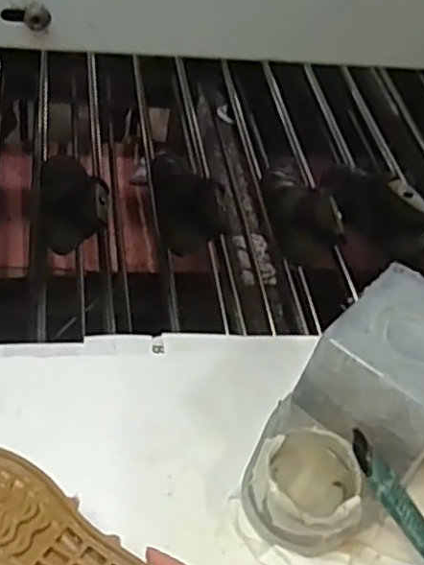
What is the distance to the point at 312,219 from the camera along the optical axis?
752 mm

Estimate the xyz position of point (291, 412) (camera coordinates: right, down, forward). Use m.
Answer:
(0.059, 0.099, 0.512)

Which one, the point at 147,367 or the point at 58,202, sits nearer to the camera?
the point at 147,367

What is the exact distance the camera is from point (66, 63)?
1.230 metres

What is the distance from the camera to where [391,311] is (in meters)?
0.495

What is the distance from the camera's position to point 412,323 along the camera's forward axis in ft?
1.615

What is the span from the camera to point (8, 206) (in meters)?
1.258

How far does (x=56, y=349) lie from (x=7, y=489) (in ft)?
0.556

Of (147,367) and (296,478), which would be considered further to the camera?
(147,367)

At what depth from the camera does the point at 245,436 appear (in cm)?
53.0

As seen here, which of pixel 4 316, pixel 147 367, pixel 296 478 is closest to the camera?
pixel 296 478

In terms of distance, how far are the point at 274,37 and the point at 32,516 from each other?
0.320 metres

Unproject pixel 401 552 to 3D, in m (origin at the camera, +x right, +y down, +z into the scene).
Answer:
(0.136, 0.196, 0.493)

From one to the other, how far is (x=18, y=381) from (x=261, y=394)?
0.198 meters

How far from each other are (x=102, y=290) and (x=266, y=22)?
97.4 cm

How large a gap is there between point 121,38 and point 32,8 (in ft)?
0.170

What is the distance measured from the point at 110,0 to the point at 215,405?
1.038 ft

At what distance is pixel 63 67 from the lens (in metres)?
1.230

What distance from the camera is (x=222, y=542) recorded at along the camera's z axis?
471 mm

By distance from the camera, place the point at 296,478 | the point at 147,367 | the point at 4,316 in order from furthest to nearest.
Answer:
1. the point at 4,316
2. the point at 147,367
3. the point at 296,478

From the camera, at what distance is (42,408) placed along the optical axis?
515mm

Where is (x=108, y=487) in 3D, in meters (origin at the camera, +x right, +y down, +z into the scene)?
(-0.075, 0.150, 0.480)
